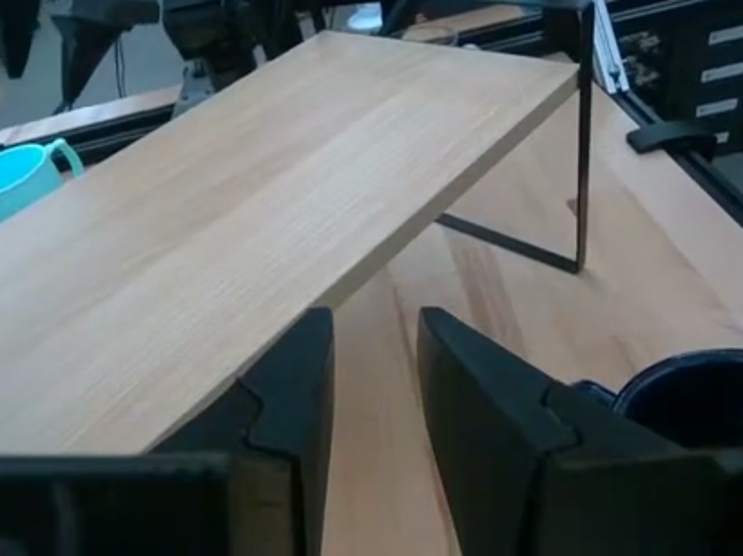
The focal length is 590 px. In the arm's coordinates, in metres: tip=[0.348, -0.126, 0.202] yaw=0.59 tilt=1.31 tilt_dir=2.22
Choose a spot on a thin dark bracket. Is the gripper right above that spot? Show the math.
Thin dark bracket: at (578, 6)
Where the gripper would land: (415, 515)
Offset right in the picture ≈ 0.109 m
Offset up in the picture ≈ 0.212 m
Picture right, in the arm's axes = (cos(yaw), sin(yaw)) = (cos(0.59), sin(0.59)) = (0.831, 0.556)
Picture up, in the arm's axes = (-sin(yaw), cos(yaw)) = (-0.556, 0.831)
Move = offset right × picture right + offset up × picture up = 0.109 × (0.831, 0.556) + 0.212 × (-0.556, 0.831) = (-0.027, 0.237) m
Goal = tip + move = (0.348, -0.126) + (-0.027, 0.237) = (0.321, 0.111) m
Distance to move = √((-0.027)² + 0.237²) = 0.239 m
Lined up (within 0.02 m)? 0.239 ≥ 0.02, so no
